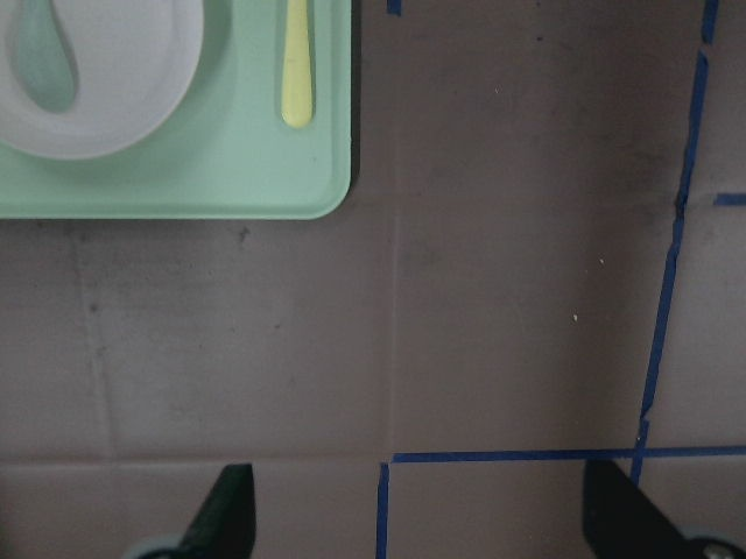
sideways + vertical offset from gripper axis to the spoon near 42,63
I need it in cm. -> In the end effector's frame, pointing the fingers straight at the spoon near 42,63 calls for a shift of 25.1 cm to the left and 18.9 cm up.
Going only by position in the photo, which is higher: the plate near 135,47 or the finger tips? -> The plate near 135,47 is higher in the photo.
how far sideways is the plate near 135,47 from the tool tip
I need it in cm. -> It comes to 18.5 cm to the left.
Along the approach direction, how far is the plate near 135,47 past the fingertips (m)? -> 0.244 m more.
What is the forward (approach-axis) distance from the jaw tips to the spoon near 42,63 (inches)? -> Close to 9.5 in.
